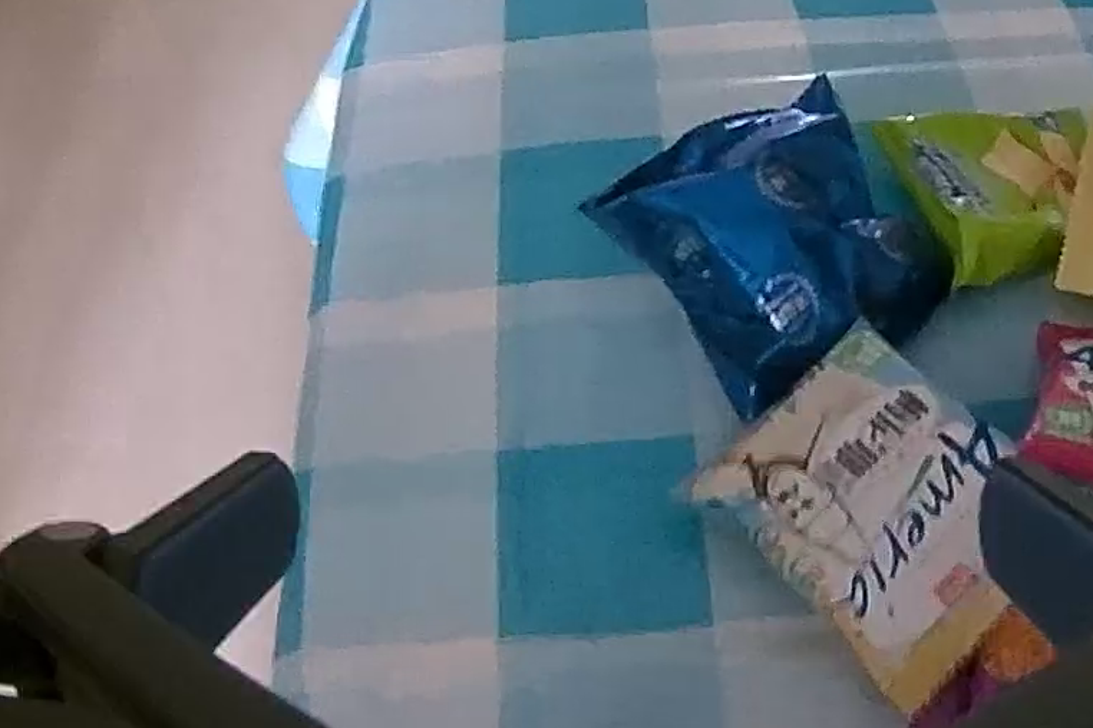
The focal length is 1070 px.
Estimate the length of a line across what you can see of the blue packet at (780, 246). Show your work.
Actual size ≈ 6.4 cm
Endpoints: (684, 310), (869, 187)
Size in pixels = √((869 − 684)² + (310 − 187)²) = 222 px
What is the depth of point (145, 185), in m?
0.756
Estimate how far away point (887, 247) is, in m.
0.289
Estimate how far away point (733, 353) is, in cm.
27.7
